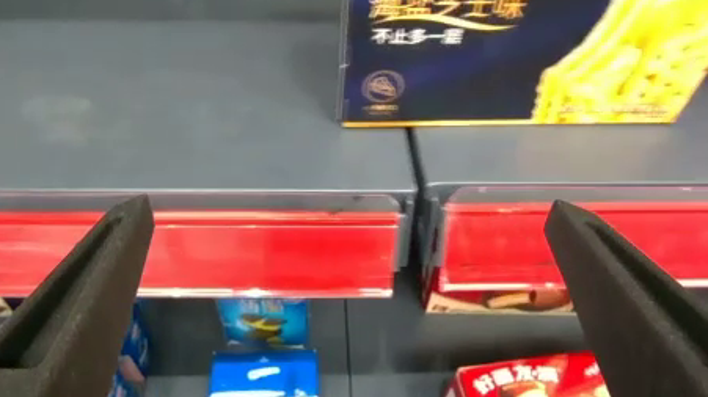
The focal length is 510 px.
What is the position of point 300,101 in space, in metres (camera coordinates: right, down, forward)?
(-0.027, -0.048, 0.255)

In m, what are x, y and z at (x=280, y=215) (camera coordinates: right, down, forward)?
(-0.031, 0.007, 0.211)

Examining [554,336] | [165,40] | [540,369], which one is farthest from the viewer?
[554,336]

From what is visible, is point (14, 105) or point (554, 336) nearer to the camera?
point (14, 105)

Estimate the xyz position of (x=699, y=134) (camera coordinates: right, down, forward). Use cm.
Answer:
(16.0, -3.0, 25.1)

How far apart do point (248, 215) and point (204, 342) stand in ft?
1.382

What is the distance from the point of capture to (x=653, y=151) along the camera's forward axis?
242 mm

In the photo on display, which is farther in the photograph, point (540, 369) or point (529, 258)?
point (540, 369)

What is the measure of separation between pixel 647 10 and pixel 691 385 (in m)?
0.178

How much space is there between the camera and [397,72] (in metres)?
0.222

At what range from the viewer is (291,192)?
215 mm

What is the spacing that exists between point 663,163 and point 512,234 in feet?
0.248

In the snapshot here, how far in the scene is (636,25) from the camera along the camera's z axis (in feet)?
0.707

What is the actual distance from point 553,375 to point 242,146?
0.396m

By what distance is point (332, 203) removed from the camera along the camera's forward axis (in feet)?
0.704

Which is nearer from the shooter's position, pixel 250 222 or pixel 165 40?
pixel 250 222

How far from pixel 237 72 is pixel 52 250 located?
0.126 metres

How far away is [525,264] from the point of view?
23.1cm

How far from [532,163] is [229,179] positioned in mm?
132

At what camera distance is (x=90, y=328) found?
0.083 m

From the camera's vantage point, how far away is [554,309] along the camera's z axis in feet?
2.079

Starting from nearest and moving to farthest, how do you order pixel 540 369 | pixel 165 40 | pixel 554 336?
pixel 165 40 → pixel 540 369 → pixel 554 336

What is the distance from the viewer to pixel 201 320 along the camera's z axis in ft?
1.950
